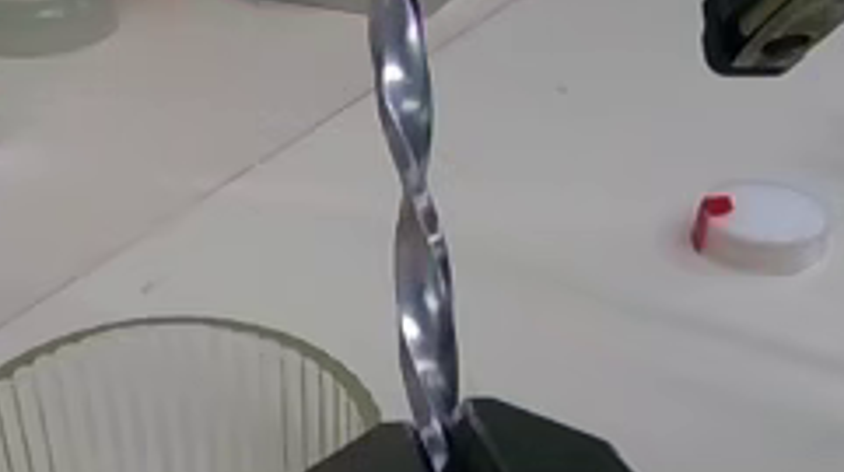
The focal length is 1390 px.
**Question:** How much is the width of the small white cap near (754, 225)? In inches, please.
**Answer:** Approximately 1.5 inches.

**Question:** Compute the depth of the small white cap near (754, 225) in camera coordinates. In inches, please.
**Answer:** About 15.9 inches from the camera.

